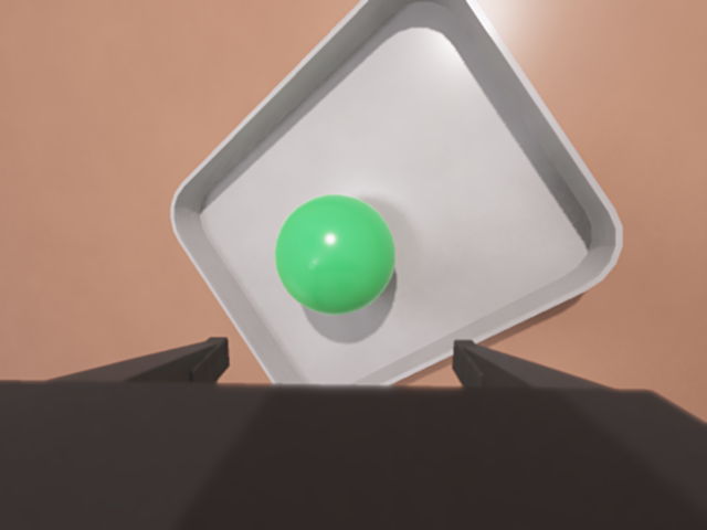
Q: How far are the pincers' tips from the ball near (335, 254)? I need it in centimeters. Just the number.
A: 4.7
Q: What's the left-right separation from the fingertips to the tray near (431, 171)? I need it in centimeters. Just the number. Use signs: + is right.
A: 4.9
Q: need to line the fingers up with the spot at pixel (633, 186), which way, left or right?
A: right
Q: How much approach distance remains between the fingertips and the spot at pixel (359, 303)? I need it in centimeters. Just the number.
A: 4.7
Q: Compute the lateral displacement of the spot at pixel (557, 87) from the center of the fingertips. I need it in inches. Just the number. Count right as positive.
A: 4.3
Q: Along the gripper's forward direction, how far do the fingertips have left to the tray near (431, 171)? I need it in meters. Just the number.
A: 0.088
